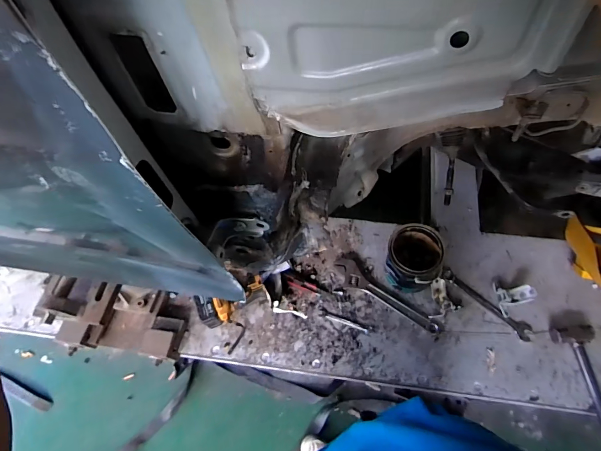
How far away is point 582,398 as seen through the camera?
0.825 meters

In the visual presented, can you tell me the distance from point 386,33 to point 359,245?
0.926 metres

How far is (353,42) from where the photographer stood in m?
0.233

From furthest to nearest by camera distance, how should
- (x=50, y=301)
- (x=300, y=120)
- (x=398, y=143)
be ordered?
(x=50, y=301), (x=398, y=143), (x=300, y=120)

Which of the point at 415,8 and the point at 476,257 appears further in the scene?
the point at 476,257

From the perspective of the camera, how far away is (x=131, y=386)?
1.579m

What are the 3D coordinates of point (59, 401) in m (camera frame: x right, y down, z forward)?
(-1.039, 0.767, 1.618)

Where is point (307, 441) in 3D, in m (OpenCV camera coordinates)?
(0.034, 0.843, 1.335)

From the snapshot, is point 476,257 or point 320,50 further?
point 476,257

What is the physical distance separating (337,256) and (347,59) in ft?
2.952

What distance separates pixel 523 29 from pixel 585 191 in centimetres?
79.3

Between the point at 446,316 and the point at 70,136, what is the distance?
39.03 inches

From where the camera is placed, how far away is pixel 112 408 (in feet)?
5.079

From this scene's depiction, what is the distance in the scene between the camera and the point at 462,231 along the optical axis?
3.538ft

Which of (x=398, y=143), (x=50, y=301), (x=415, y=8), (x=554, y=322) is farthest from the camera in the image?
(x=554, y=322)

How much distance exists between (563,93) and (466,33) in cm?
48.5

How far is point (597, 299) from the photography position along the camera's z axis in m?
0.921

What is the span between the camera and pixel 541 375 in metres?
0.878

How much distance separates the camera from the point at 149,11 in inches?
9.74

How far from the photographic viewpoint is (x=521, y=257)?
1031 millimetres

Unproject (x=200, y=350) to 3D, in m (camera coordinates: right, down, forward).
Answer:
(-0.289, 0.369, 1.051)

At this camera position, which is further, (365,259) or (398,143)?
(365,259)

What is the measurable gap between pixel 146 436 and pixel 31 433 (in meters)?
0.497
